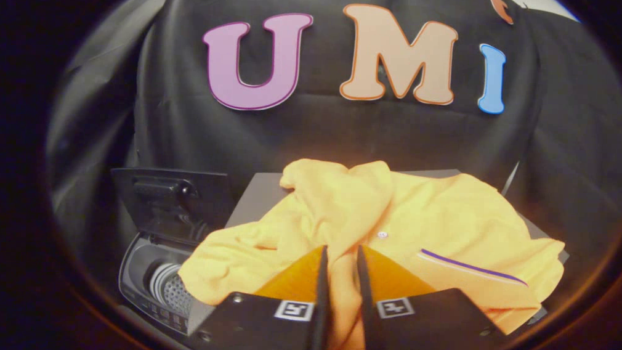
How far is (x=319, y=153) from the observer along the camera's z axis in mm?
530

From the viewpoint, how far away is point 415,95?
0.42 metres

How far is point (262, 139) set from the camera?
52.1cm

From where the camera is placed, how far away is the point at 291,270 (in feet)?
0.34

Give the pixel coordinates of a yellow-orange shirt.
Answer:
[415, 214]

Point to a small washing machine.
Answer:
[150, 281]

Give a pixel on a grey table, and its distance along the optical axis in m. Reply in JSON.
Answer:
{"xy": [255, 195], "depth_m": 0.269}

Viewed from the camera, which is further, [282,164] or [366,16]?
[282,164]

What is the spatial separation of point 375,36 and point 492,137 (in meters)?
0.53

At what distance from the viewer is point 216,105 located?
47.9 cm

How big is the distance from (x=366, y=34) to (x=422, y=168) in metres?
0.46

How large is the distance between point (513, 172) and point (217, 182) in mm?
1035

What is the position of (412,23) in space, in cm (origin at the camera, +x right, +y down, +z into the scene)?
(22.4, -42.8, 30.5)

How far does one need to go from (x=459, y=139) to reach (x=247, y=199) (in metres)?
0.59

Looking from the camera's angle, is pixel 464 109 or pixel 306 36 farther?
pixel 464 109

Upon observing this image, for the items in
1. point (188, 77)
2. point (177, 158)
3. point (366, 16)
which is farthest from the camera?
point (177, 158)

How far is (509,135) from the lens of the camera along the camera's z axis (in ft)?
1.47

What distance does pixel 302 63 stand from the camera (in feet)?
1.33

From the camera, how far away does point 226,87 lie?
45.2 centimetres

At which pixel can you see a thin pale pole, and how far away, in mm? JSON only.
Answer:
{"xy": [510, 178], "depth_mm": 545}

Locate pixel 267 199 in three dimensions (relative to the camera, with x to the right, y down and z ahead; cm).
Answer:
(-5.8, 3.7, 26.0)
